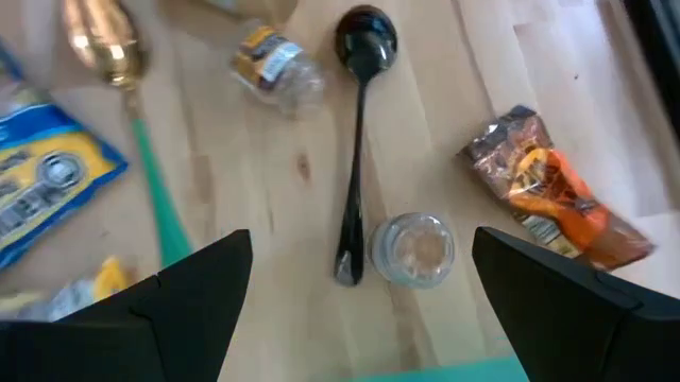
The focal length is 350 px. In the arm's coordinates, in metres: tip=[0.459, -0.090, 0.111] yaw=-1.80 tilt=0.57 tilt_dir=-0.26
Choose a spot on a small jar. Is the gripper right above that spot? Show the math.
Small jar: pixel (409, 248)
Going straight down, the gripper lands at: (351, 254)
Error right in the picture ≈ 0.026 m
Error up in the picture ≈ 0.002 m
Picture right, in the arm's axes = (cos(yaw), sin(yaw)) = (cos(-1.80), sin(-1.80)) = (-0.227, -0.974)
Picture up, in the arm's axes = (-sin(yaw), cos(yaw)) = (0.974, -0.227)
Move = error right * picture right + error up * picture up = 0.026 * (-0.227, -0.974) + 0.002 * (0.974, -0.227) = (-0.004, -0.026) m
Target = tip + move = (0.459, -0.090) + (-0.004, -0.026) = (0.455, -0.116) m
Length of the move = sqrt((-0.004)^2 + (-0.026)^2) = 0.026 m
Lined up (within 0.02 m)? 0.026 >= 0.02, so no
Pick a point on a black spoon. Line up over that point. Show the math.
Black spoon: pixel (364, 32)
Going straight down, the gripper lands at: (351, 254)
Error right in the picture ≈ 0.010 m
Error up in the picture ≈ 0.152 m
Picture right, in the arm's axes = (cos(yaw), sin(yaw)) = (cos(-1.80), sin(-1.80)) = (-0.227, -0.974)
Picture up, in the arm's axes = (-sin(yaw), cos(yaw)) = (0.974, -0.227)
Move = error right * picture right + error up * picture up = 0.010 * (-0.227, -0.974) + 0.152 * (0.974, -0.227) = (0.146, -0.044) m
Target = tip + move = (0.459, -0.090) + (0.146, -0.044) = (0.605, -0.134) m
Length of the move = sqrt(0.146^2 + (-0.044)^2) = 0.152 m
Lined up before moving (within 0.02 m)? 0.152 >= 0.02, so no
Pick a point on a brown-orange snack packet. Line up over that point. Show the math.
Brown-orange snack packet: pixel (529, 176)
Going straight down, the gripper lands at: (351, 254)
Error right in the picture ≈ 0.118 m
Error up in the picture ≈ 0.051 m
Picture right, in the arm's axes = (cos(yaw), sin(yaw)) = (cos(-1.80), sin(-1.80)) = (-0.227, -0.974)
Picture up, in the arm's axes = (-sin(yaw), cos(yaw)) = (0.974, -0.227)
Move = error right * picture right + error up * picture up = 0.118 * (-0.227, -0.974) + 0.051 * (0.974, -0.227) = (0.023, -0.127) m
Target = tip + move = (0.459, -0.090) + (0.023, -0.127) = (0.482, -0.217) m
Length of the move = sqrt(0.023^2 + (-0.127)^2) = 0.129 m
Lined up before moving (within 0.02 m)? 0.129 >= 0.02, so no
